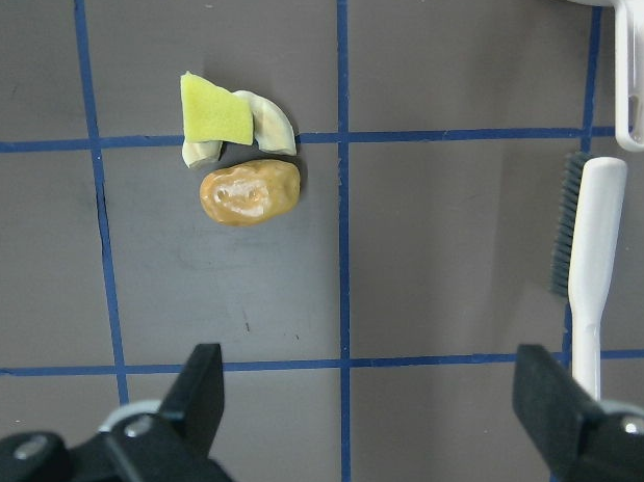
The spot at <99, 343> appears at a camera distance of 49.8 cm.
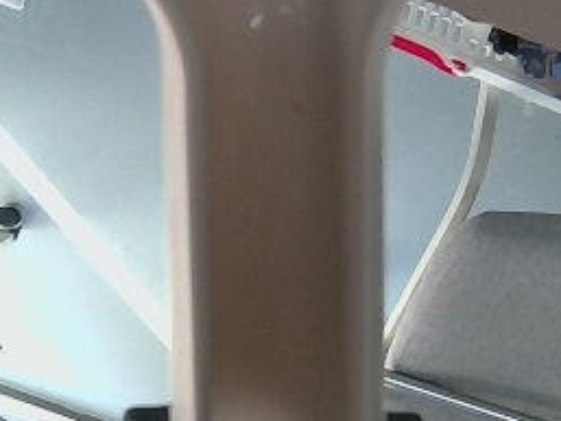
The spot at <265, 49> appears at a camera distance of 13.7 cm.
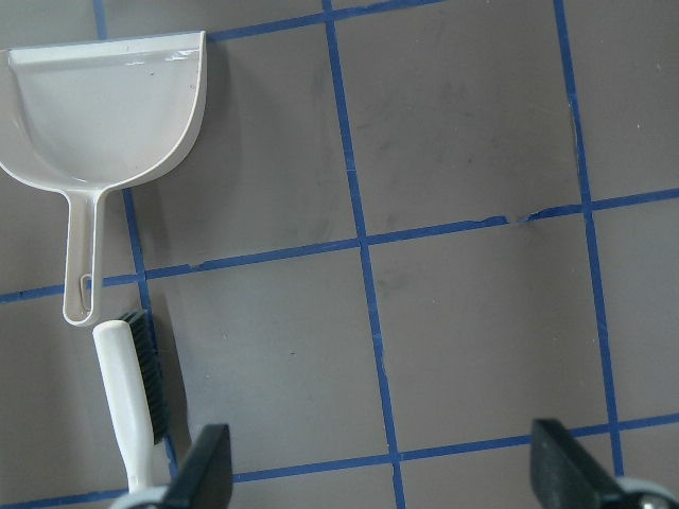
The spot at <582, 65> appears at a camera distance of 50.5 cm.
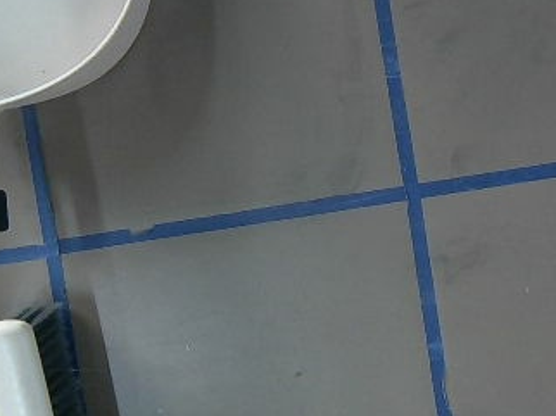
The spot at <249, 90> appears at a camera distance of 53.3 cm.
